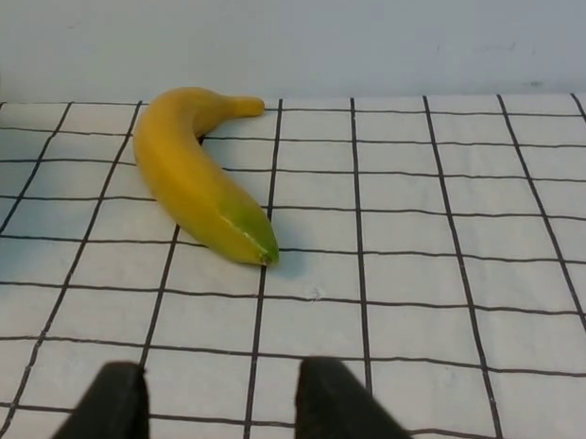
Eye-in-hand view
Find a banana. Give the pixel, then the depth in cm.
<198, 176>, 44.3 centimeters
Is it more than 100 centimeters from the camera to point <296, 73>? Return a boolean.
False
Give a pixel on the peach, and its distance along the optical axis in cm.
Not in this picture.
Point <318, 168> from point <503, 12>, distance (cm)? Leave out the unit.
16.5
